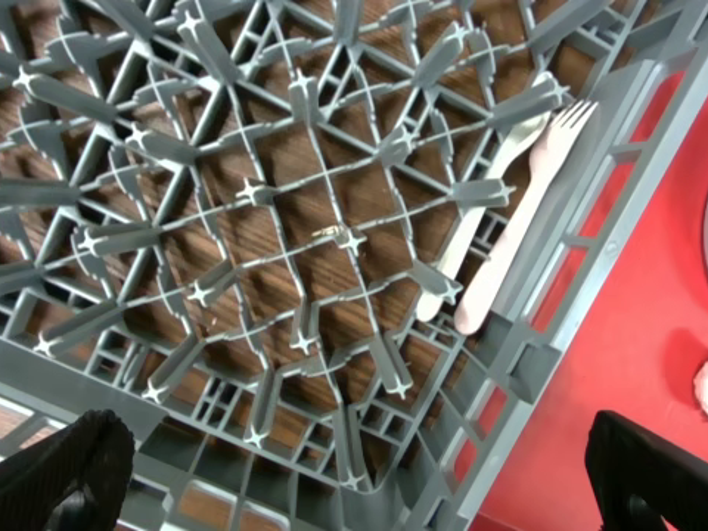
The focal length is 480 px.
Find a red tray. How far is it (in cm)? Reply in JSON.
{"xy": [658, 309], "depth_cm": 33.3}
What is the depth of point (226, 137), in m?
0.272
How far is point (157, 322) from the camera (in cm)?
30.2
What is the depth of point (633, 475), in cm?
8.0
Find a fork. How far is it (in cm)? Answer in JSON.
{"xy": [553, 148], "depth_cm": 28.1}
